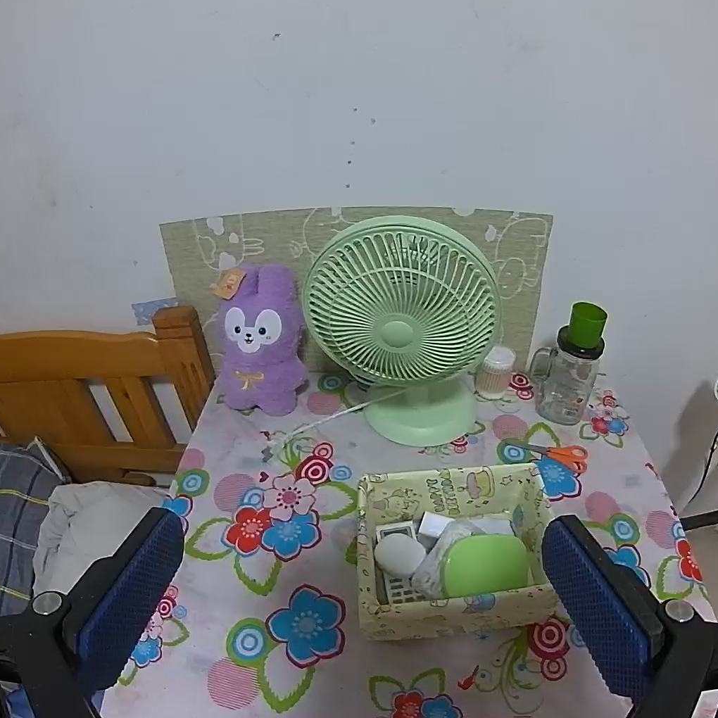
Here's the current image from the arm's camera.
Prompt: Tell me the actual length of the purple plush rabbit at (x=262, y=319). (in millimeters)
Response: 220 mm.

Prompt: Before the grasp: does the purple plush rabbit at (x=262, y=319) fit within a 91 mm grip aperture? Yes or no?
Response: No.

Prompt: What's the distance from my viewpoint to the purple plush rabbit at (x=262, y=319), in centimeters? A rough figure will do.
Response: 61 cm.

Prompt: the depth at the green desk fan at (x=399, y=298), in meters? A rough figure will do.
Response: 0.42 m.

